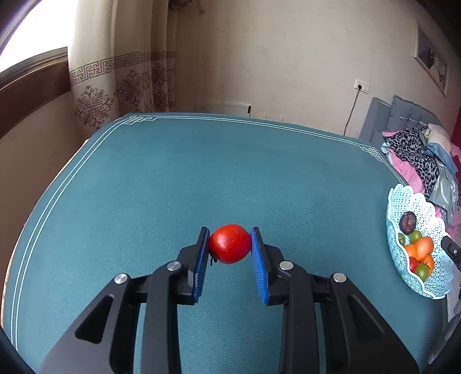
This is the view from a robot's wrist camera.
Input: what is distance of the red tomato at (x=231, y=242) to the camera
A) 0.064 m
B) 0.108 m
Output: B
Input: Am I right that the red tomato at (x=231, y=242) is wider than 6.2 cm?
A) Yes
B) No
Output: B
